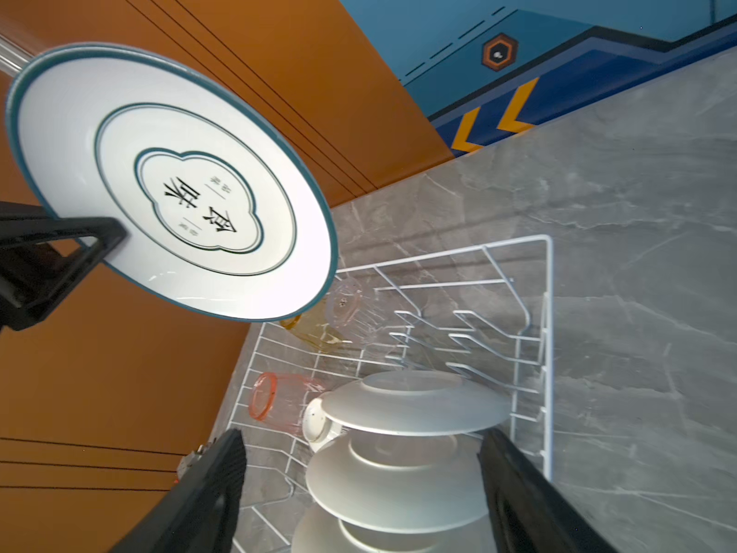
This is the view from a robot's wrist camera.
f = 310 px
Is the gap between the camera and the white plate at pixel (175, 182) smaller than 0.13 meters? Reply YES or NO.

NO

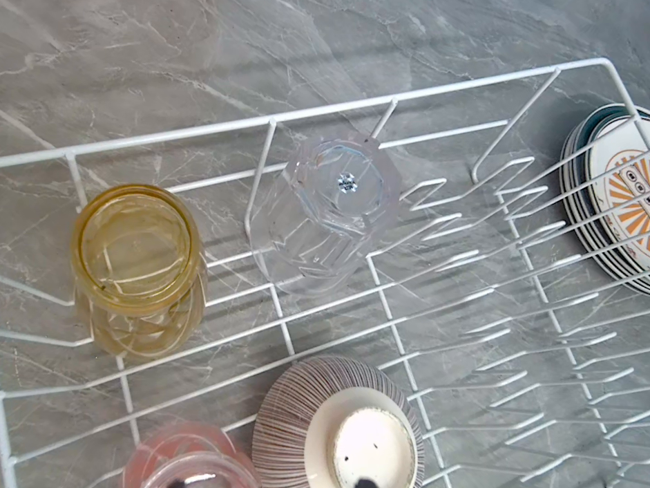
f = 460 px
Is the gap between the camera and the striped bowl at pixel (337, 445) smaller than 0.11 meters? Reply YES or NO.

NO

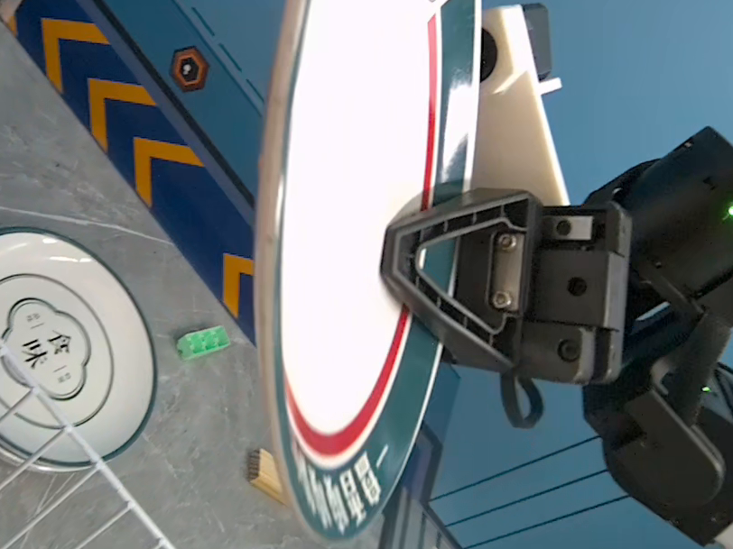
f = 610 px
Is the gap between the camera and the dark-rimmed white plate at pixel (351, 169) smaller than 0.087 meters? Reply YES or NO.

NO

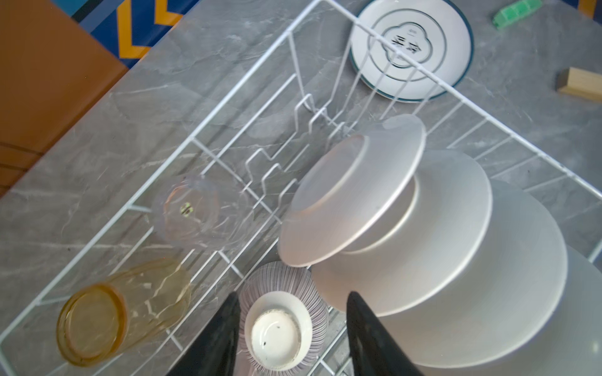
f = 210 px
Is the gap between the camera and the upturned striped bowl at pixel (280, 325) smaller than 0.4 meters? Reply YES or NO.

YES

